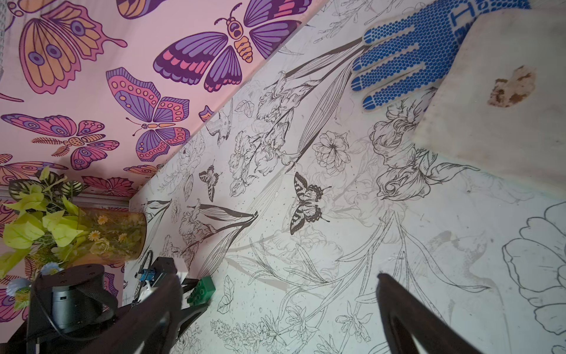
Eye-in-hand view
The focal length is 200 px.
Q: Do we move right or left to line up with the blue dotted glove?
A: right
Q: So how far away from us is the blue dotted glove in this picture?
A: 24.1 centimetres
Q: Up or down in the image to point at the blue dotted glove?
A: up
